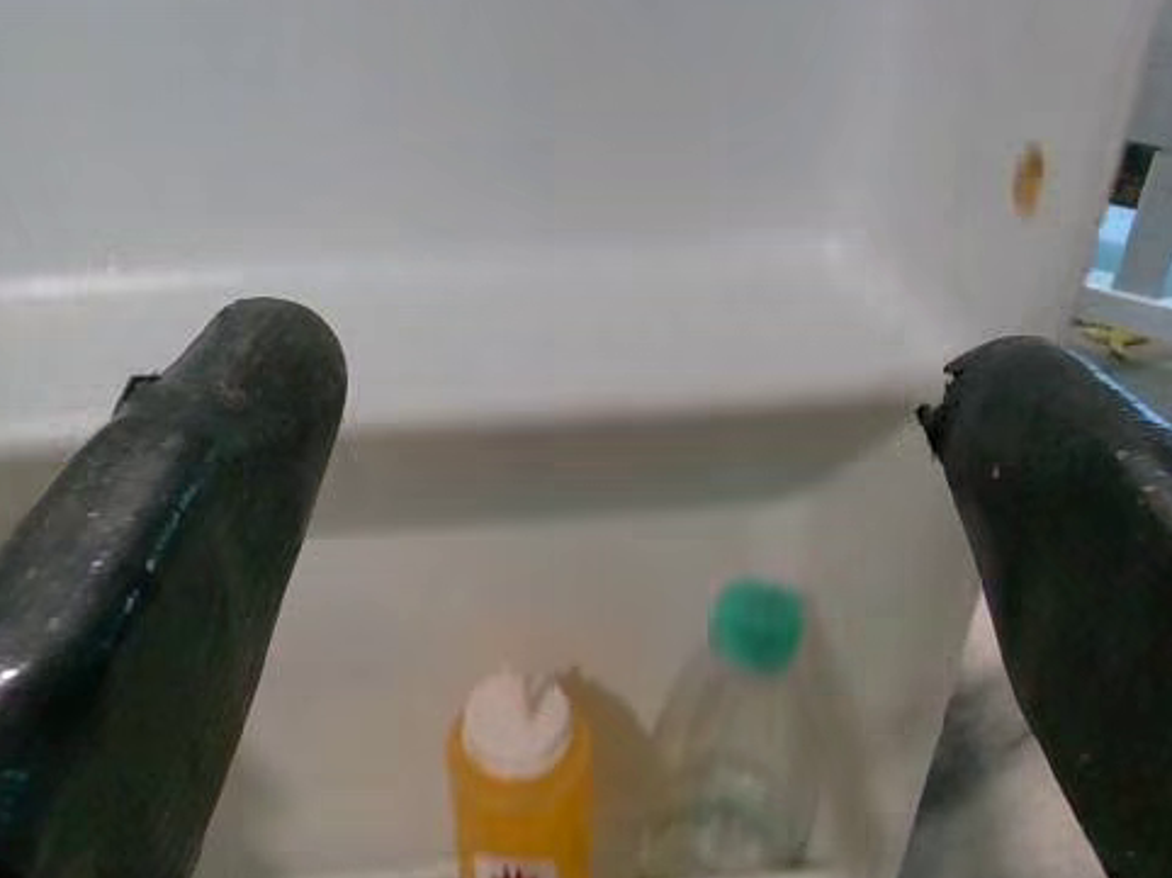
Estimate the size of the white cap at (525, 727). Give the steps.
Real size ≈ 3.9 cm
Edges: (466, 716), (573, 736)
Apparent size = √((573 - 466)² + (736 - 716)²) = 109 px
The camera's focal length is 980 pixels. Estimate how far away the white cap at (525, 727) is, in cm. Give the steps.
Depth = focal length × real size / apparent size = 980 × 3.9 / 109 = 35.1 cm
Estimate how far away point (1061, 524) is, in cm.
7.9
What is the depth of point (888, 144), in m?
0.259
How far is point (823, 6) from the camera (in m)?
0.247
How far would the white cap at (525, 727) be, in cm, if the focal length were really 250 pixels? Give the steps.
Depth = focal length × real size / apparent size = 250 × 3.9 / 109 = 8.9 cm
